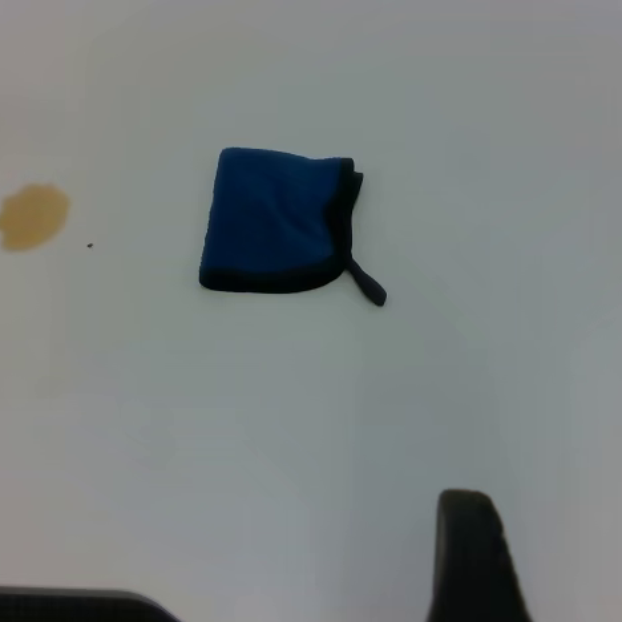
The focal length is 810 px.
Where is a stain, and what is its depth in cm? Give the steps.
Pixel: (31, 218)
Edge pixels: (1, 234), (67, 195)
Size in pixels = sqrt((67 - 1)**2 + (234 - 195)**2) = 77 px
Physical size ~ 5.6 cm
Distance from the camera = focal length * physical size / size in pixels = 810 * 5.6 / 77 = 58.9 cm
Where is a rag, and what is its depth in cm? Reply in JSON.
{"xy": [274, 219], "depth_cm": 58.6}
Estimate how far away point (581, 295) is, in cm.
56.2
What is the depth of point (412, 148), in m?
0.639
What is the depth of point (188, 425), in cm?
51.1
